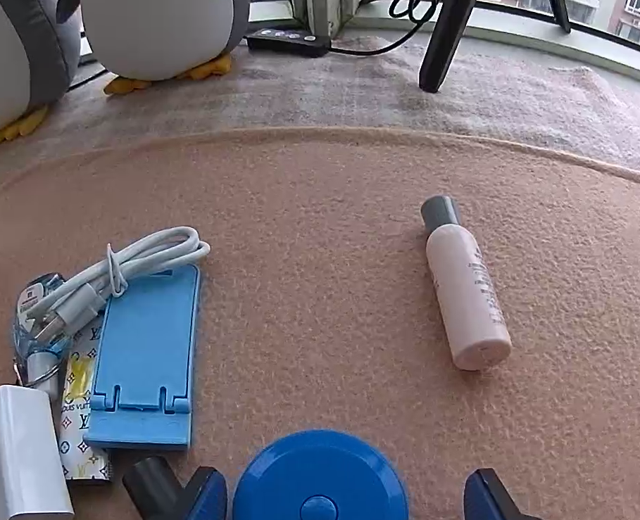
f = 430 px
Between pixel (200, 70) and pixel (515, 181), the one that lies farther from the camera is pixel (200, 70).
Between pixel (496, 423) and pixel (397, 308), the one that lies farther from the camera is pixel (397, 308).
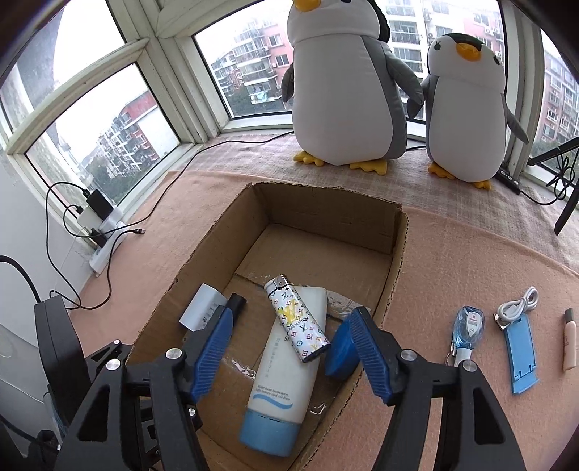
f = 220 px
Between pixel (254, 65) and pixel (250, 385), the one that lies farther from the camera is pixel (254, 65).
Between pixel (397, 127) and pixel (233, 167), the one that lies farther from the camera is pixel (233, 167).
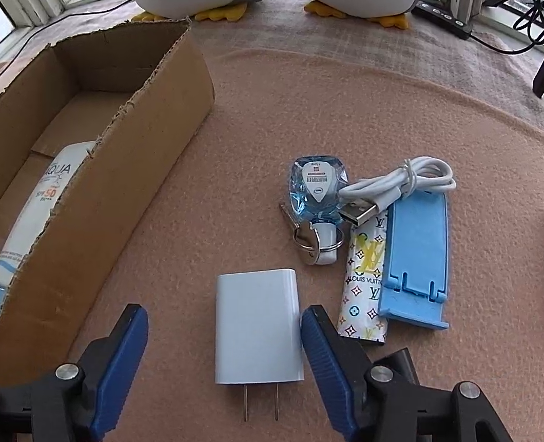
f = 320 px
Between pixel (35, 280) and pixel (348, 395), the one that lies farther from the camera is pixel (35, 280).
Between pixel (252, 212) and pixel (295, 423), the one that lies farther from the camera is pixel (252, 212).
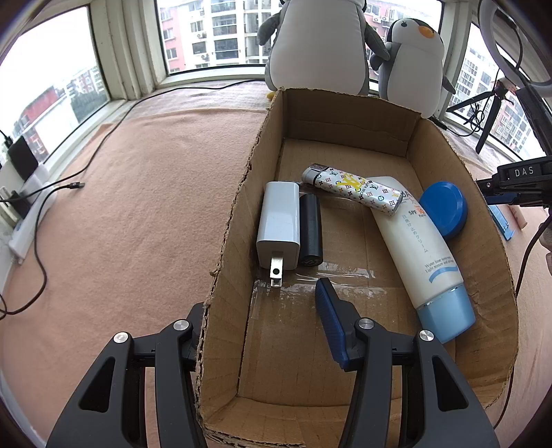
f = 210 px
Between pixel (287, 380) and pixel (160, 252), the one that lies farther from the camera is pixel (160, 252).
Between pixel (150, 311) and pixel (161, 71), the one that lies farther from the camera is pixel (161, 71).
